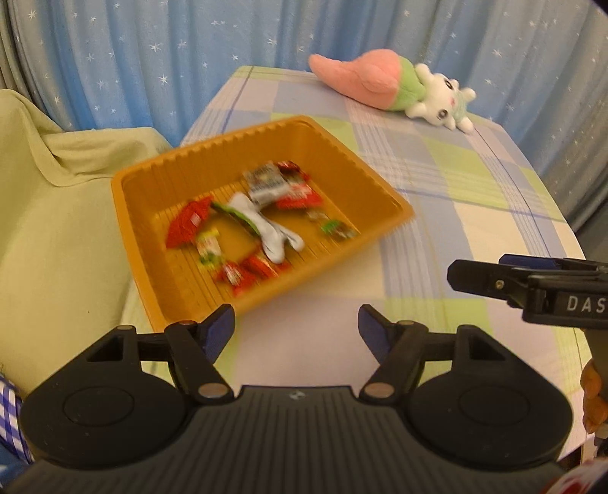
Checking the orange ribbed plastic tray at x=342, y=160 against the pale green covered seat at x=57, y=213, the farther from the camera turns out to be the pale green covered seat.
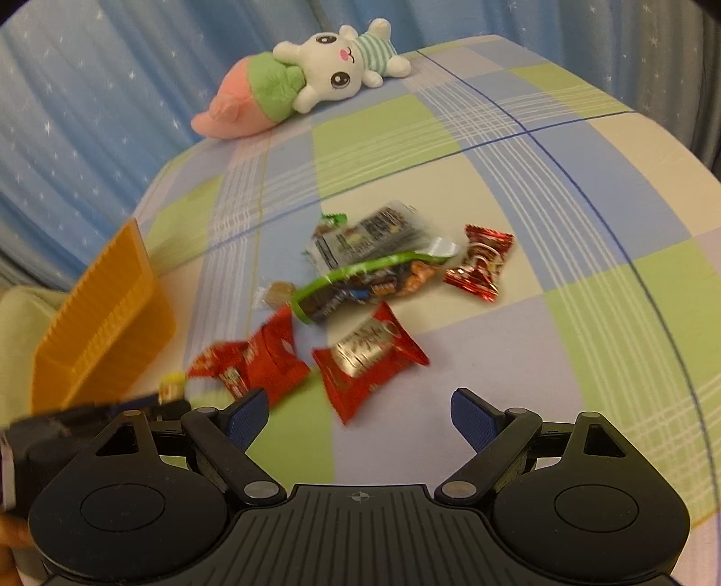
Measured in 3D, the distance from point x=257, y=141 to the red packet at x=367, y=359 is 17.8 inches.
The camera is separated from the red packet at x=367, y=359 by 7.1 inches.
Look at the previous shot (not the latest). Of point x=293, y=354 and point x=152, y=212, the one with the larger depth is point x=152, y=212.
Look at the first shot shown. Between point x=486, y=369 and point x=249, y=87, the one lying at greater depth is point x=249, y=87.
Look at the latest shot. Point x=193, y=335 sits 11.4 inches from the camera.
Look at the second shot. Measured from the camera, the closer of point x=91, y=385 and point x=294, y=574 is point x=294, y=574.
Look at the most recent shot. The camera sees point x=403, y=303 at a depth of 8.9 inches.
